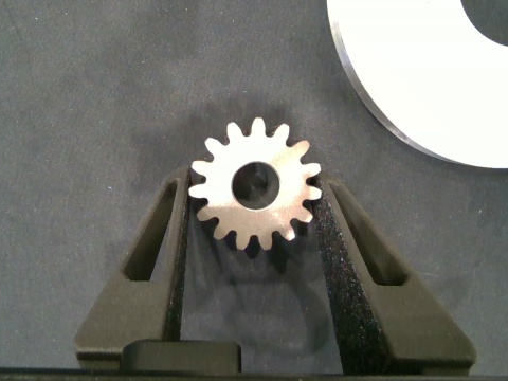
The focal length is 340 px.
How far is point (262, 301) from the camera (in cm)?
14.0
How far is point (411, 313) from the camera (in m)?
0.070
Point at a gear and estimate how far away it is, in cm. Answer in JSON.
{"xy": [255, 149], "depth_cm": 10.8}
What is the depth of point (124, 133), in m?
0.127
